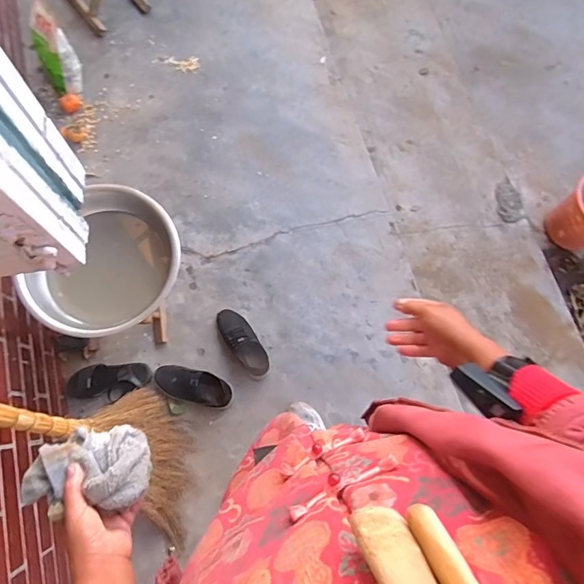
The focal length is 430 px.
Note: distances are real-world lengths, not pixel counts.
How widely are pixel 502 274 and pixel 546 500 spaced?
5.682ft

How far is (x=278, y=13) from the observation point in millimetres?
1871

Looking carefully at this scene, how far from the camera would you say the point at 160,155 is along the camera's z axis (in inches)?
62.27

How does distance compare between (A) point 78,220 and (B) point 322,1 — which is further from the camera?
(B) point 322,1

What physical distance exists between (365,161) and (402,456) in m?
1.529

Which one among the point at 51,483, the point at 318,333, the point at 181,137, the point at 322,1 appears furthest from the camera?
the point at 322,1

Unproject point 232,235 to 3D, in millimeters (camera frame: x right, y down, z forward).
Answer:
(-215, -201, 1516)

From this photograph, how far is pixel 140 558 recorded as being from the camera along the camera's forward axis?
1287mm

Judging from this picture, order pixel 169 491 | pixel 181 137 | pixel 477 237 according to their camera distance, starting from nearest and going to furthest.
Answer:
pixel 169 491 → pixel 181 137 → pixel 477 237

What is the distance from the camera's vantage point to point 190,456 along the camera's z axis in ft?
4.244

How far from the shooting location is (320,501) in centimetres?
29.1

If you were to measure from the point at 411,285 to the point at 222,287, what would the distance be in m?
0.662

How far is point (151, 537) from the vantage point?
4.348 ft

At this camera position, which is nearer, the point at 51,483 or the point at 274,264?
the point at 51,483

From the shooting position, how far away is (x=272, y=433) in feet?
1.866

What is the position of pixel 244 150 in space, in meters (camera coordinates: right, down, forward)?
(-0.188, -0.546, 1.642)

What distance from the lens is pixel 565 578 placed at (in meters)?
0.208

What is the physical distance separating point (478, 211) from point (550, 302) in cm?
45.4

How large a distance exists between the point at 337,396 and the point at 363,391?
0.086 meters

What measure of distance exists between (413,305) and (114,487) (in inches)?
17.35

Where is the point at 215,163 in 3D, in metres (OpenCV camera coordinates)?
(-0.292, -0.487, 1.598)

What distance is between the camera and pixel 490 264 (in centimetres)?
178.4

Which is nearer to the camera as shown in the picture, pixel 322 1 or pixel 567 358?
pixel 567 358
